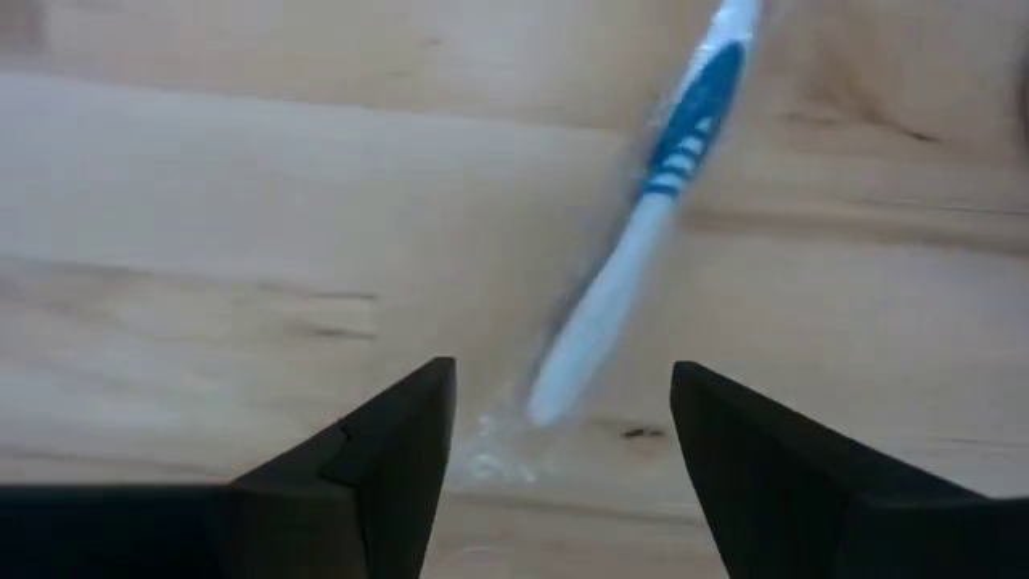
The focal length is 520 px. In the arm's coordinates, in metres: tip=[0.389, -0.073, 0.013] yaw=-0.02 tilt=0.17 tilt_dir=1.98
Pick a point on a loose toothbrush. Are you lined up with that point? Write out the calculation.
Loose toothbrush: at (643, 242)
Going straight down, the gripper lands at: (562, 349)
Gap right in the picture ~ 0.018 m
Gap up in the picture ~ 0.027 m
Picture right, in the arm's axes = (cos(yaw), sin(yaw)) = (cos(-0.02), sin(-0.02)) = (1.000, -0.020)
Picture up, in the arm's axes = (-sin(yaw), cos(yaw)) = (0.020, 1.000)
Move = gap right * picture right + gap up * picture up = 0.018 * (1.000, -0.020) + 0.027 * (0.020, 1.000) = (0.019, 0.027) m
New position = tip + move = (0.389, -0.073) + (0.019, 0.027) = (0.408, -0.046) m
Length of the move = sqrt(0.019**2 + 0.027**2) = 0.033 m
Lined up (within 0.02 m)? 0.033 >= 0.02, so no
